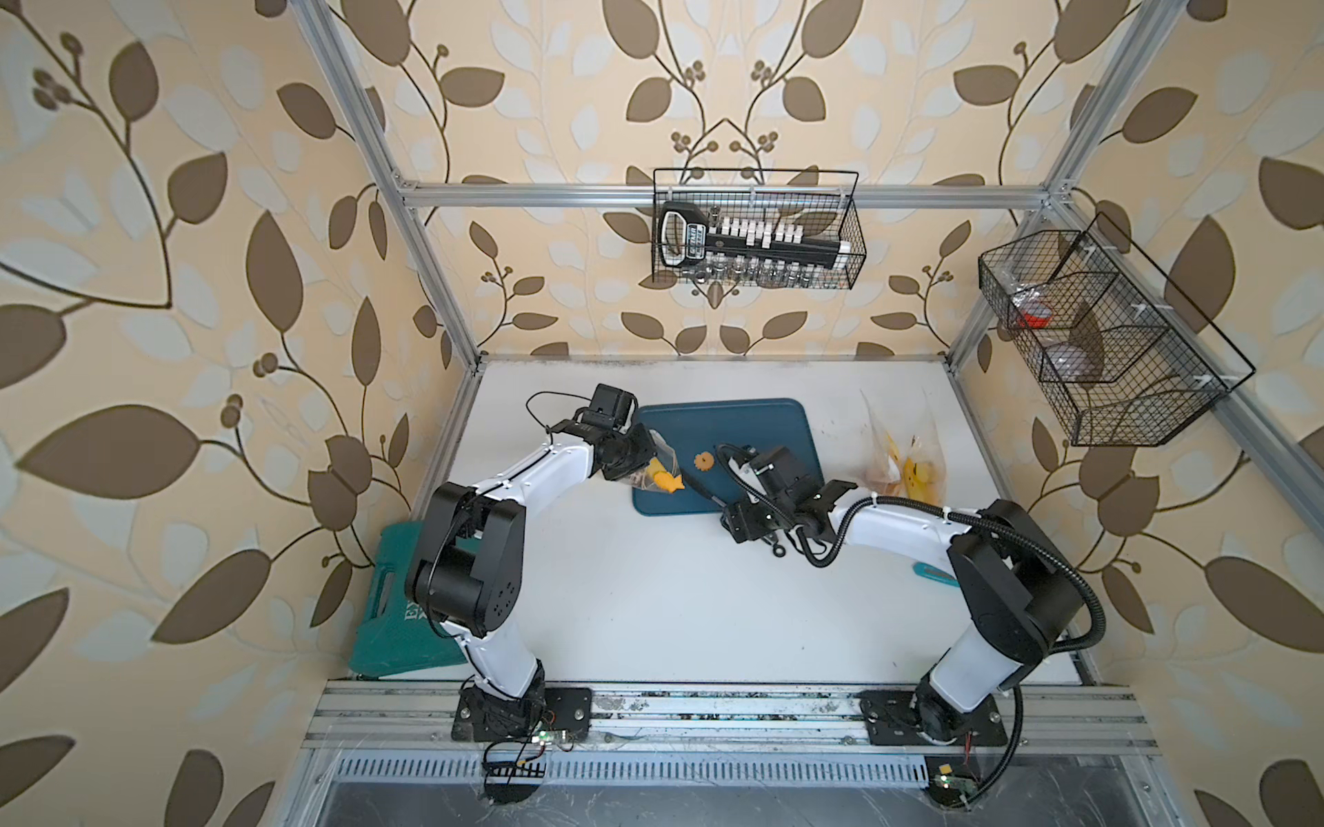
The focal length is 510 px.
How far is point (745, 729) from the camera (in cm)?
74.5
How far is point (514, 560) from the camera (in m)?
0.499
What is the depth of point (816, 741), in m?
0.744
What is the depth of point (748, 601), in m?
0.863
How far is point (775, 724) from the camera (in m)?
0.751
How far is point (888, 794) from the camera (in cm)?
69.5
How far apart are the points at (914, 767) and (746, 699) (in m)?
0.246
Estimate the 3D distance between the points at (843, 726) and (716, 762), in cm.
19.4
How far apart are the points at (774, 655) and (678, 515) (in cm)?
28.6
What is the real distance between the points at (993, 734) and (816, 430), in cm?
58.1
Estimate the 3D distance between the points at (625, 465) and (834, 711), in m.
0.487
